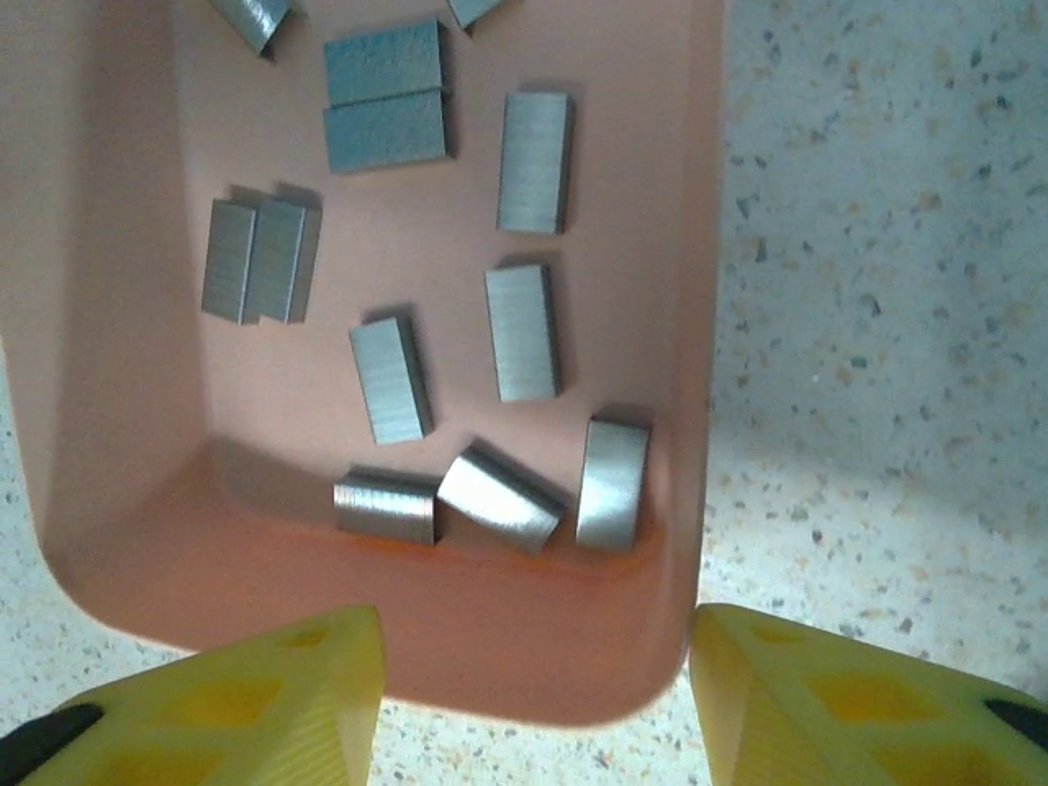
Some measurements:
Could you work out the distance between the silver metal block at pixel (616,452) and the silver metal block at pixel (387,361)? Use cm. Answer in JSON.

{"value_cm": 5.3}

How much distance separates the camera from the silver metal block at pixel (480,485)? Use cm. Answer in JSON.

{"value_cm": 14.1}

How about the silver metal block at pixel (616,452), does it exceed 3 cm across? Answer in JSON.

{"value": false}

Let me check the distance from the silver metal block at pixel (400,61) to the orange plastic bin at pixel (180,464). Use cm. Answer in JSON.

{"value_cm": 10.6}

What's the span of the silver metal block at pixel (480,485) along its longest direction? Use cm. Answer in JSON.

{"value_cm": 2.6}

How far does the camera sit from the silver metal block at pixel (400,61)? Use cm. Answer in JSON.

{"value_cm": 12.8}

